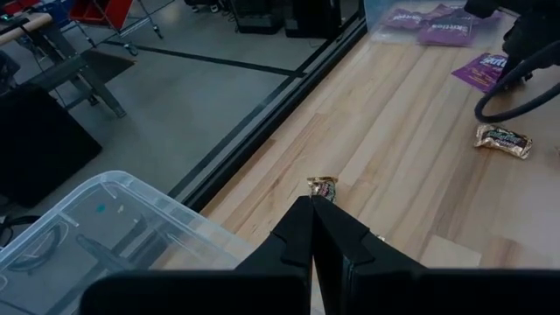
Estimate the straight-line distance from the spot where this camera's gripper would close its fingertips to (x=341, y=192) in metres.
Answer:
0.237

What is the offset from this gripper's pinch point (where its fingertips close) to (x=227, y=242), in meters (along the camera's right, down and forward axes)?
(-0.042, 0.029, 0.055)

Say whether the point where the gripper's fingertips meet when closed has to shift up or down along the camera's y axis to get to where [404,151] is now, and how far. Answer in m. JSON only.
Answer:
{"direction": "up", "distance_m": 0.029}

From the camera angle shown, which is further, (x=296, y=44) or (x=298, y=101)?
(x=296, y=44)

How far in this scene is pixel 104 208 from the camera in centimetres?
23.8

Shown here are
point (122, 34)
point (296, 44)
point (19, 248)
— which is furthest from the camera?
point (122, 34)

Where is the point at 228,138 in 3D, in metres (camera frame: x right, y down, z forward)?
(-0.344, -0.137, 1.840)

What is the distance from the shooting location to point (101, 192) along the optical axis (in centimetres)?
23.0

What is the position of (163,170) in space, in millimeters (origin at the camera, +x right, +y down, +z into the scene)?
(-753, 66, 1794)

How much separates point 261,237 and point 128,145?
2098mm

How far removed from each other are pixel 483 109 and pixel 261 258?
1.355 ft

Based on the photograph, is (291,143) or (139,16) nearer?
(291,143)

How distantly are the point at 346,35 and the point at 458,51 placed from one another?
0.202 metres

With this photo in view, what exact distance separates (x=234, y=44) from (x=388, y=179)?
112.38 inches

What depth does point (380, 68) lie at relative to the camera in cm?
48.5

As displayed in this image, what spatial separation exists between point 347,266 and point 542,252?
28.4 cm

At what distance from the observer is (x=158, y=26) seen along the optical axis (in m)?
3.834

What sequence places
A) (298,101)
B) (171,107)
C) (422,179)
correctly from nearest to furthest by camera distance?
(422,179) → (298,101) → (171,107)

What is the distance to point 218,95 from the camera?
2247 millimetres

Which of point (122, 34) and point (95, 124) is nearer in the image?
point (95, 124)

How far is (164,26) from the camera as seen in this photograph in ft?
12.408

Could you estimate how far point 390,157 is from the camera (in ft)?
1.153

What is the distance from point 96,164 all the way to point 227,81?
1.164 m

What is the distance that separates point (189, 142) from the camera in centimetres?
192.4

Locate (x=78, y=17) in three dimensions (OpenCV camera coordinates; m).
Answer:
(-2.399, -1.674, 3.302)

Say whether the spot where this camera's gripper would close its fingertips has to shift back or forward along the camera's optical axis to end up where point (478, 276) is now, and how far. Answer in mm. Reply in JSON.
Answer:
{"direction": "back", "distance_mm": 75}

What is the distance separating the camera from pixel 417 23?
0.479 meters
